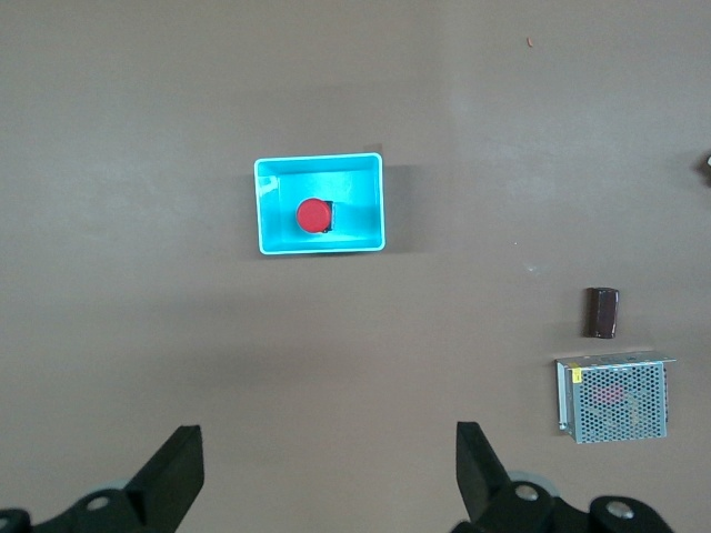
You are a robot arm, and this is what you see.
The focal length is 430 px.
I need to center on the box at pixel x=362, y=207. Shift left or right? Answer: From what I can see, right.
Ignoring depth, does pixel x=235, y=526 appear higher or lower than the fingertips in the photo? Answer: In the photo, pixel x=235, y=526 appears lower than the fingertips.
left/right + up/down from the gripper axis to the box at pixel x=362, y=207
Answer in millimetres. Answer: Move 14 mm right and 110 mm up.
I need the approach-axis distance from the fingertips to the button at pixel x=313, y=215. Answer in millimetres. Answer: 324 mm in the pointing direction.
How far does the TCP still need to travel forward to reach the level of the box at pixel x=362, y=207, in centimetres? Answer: 40.2 cm forward.
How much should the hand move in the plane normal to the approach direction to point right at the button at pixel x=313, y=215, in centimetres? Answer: Move 4.0 cm left and 9.6 cm up.
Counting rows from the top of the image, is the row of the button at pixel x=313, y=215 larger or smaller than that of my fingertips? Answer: The row number is smaller for the button at pixel x=313, y=215.
